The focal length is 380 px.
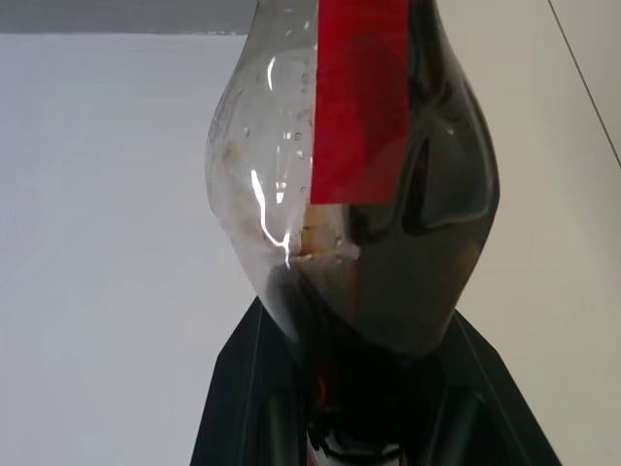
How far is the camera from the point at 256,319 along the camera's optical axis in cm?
7.2

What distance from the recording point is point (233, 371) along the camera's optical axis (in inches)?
2.50

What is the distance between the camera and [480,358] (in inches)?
2.66

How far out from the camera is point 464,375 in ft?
0.21

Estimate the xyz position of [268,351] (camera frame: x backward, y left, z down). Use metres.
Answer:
(-0.066, 0.007, 0.020)

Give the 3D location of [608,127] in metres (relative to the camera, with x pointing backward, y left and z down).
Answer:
(-0.236, -0.187, -0.068)

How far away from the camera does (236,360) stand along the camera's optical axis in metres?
0.07

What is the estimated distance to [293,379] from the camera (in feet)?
0.21

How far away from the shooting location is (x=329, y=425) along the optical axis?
6.7cm

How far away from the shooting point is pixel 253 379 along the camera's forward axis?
0.204 feet

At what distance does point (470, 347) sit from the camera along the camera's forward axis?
6.9 centimetres
